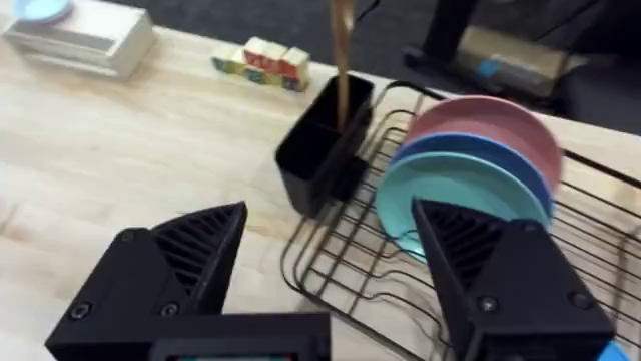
<question>Find a spoon handle and give the pixel.</question>
<answer>341,60</answer>
<question>What's the distance from my viewpoint to the spot at 273,274? Report lengths in cm. Tell me briefly.</question>
<answer>The camera is 44.4 cm from the spot at 273,274.</answer>
<question>Can you tell how far the pink plate is from the camera? Report lengths in cm. Tell me briefly.</question>
<answer>Its depth is about 41.5 cm.</answer>
<question>Check which of the spot at 359,299 and the spot at 580,68 is farther from the camera. Tell me briefly.</question>
<answer>Farther: the spot at 580,68</answer>
<question>Along the viewing direction, how far away is the teal plate? Report lengths in cm. Tell me briefly.</question>
<answer>The camera is 39.1 cm from the teal plate.</answer>
